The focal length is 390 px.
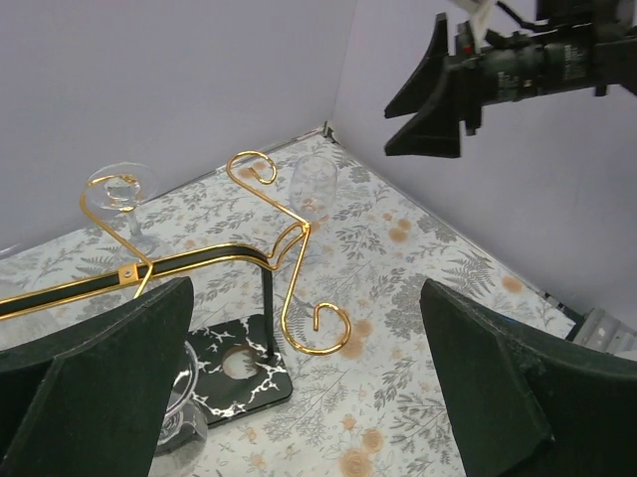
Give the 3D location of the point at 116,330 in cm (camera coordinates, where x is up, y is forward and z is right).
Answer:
(-2.1, 9.3, -4.6)

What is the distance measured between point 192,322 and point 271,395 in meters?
0.173

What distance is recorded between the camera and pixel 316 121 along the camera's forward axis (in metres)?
1.019

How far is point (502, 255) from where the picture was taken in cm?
81.4

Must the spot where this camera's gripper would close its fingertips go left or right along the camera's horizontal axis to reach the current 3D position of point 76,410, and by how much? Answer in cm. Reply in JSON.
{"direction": "left", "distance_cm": 4.5}

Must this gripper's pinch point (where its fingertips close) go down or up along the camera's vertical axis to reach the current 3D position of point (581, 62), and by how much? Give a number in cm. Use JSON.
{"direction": "up", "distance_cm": 17.8}

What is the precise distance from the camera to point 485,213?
2.632ft

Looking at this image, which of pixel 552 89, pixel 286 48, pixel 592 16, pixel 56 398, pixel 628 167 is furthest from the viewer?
pixel 286 48

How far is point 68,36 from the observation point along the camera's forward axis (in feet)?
1.728

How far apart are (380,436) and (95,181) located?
0.474 m

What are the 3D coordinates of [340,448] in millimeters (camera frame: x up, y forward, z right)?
(-275, 515, 40)

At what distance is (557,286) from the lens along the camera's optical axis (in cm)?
76.2

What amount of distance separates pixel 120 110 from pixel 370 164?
59.4 centimetres

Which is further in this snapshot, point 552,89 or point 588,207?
point 588,207

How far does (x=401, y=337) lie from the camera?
0.643m

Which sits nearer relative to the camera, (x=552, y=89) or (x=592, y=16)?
(x=592, y=16)

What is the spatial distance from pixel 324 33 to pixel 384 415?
0.764 metres

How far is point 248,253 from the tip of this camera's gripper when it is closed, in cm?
22.5

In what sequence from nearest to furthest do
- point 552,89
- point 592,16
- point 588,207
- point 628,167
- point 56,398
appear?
point 56,398
point 592,16
point 552,89
point 628,167
point 588,207

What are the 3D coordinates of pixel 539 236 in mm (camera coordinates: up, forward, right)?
(12, 735, 435)

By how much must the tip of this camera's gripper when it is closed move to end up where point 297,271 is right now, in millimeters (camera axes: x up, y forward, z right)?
(-8, 190, -10)

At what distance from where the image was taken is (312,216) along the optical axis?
2.603ft

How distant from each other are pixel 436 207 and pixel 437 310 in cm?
80.5

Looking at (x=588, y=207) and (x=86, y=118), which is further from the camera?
(x=588, y=207)

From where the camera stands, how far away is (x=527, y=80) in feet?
1.192

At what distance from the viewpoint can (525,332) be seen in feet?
0.304

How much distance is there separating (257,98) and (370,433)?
0.674 meters
